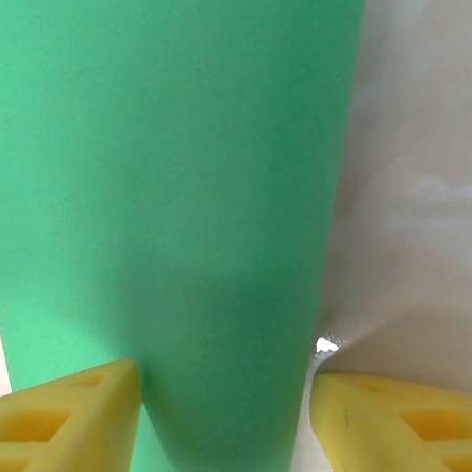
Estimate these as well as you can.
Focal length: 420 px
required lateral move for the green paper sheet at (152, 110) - left
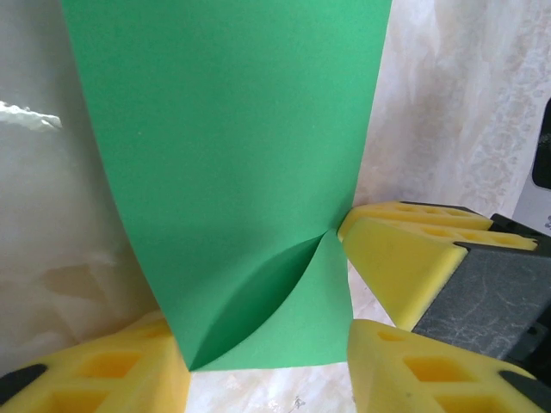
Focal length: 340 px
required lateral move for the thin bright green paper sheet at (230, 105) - left
